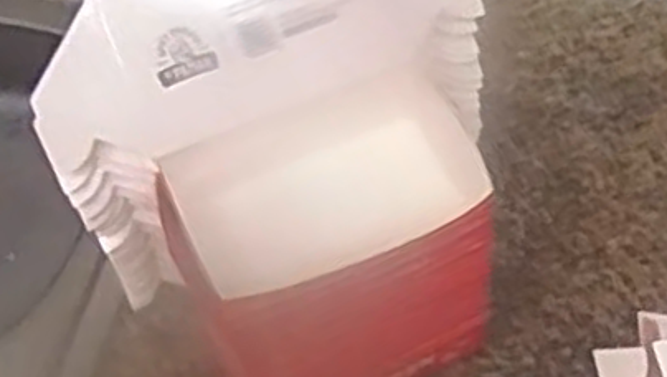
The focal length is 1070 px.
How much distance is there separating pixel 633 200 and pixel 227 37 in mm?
403

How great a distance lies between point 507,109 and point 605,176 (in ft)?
0.349

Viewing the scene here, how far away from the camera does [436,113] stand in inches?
28.77

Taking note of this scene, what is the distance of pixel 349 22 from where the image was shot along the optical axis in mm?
694

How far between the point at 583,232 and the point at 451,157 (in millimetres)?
195

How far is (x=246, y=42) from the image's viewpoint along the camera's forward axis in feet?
2.239

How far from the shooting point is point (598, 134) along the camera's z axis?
0.939 metres

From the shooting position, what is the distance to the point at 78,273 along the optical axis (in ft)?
3.078

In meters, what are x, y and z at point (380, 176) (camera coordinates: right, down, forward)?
(0.033, -0.009, 0.744)

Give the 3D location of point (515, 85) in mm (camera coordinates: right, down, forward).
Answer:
(167, -94, 971)

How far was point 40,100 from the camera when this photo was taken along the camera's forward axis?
657 millimetres

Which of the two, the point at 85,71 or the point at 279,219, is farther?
the point at 279,219

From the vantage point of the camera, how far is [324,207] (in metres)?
0.742

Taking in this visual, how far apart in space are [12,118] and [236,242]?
54.0 cm

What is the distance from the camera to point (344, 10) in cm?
69.3

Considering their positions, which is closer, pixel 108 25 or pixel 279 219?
pixel 108 25

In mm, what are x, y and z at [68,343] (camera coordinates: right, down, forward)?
(-221, 129, 897)

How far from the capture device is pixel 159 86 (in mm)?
667

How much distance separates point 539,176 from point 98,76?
1.363 feet

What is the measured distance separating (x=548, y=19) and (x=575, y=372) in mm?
359
